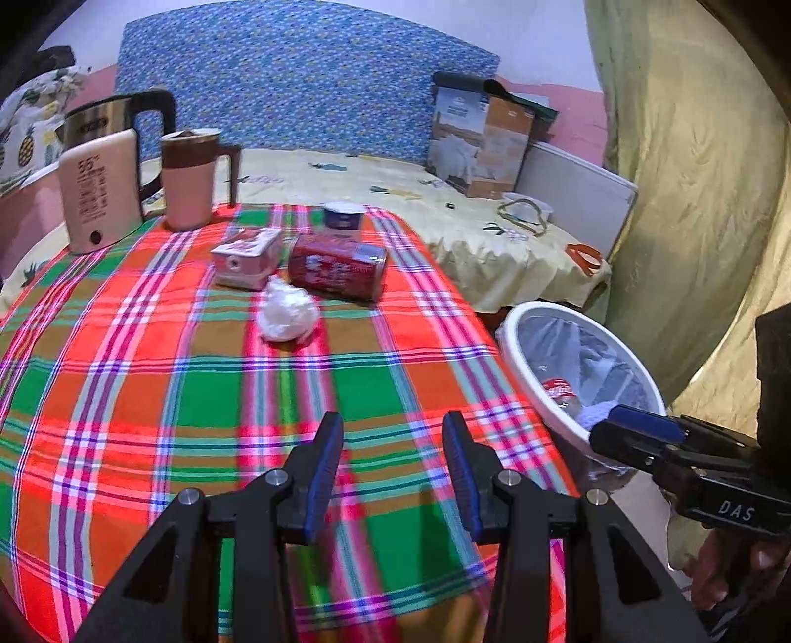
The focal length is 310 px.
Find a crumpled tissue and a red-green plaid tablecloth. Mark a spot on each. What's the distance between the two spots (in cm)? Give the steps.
Crumpled tissue: pixel (288, 316), depth ~ 20.1 cm
Red-green plaid tablecloth: pixel (149, 395), depth ~ 15.1 cm
Gap across the image ~ 10.3 cm
Depth gap = 20.1 - 15.1 = 5.0 cm
Distance = sqrt(gap across the image**2 + depth gap**2) = sqrt(10.3**2 + 5.0**2) = 11.4 cm
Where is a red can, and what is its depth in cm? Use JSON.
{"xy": [336, 267], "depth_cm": 25.0}
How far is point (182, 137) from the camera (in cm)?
25.2
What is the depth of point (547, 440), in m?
0.201
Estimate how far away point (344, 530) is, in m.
0.130
